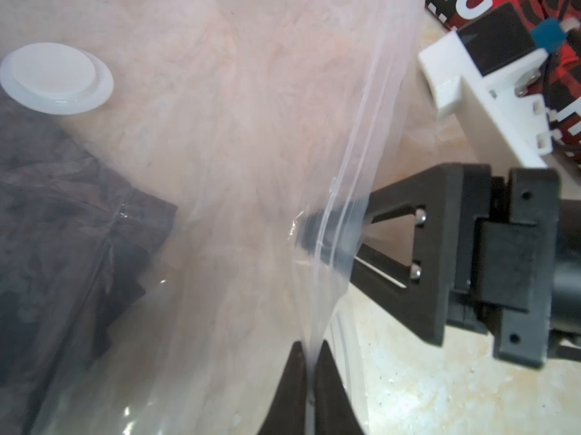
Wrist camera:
Please report the distance between the lens and the dark grey shirt at <32, 226>. Measure in cm. roughly 14.1 centimeters
Estimate the distance that separates the dark grey shirt at <32, 226> and point <128, 416>. Measure in cm. roughly 11.2 centimeters
Point <443, 16> is how far from point <202, 98>? Measure in cm. roughly 28.7 centimeters
Given point <41, 259> and point <202, 98>, return the one farther from the camera. point <202, 98>
Let me know the depth of point <128, 416>. Measure in cm. roughly 14.6 centimeters
Please tell me the depth of point <509, 340> as seen from the camera. Measure in cm. roughly 8.0 centimeters
For this photo, is point <443, 16> or point <298, 84> closer to the camera? point <298, 84>
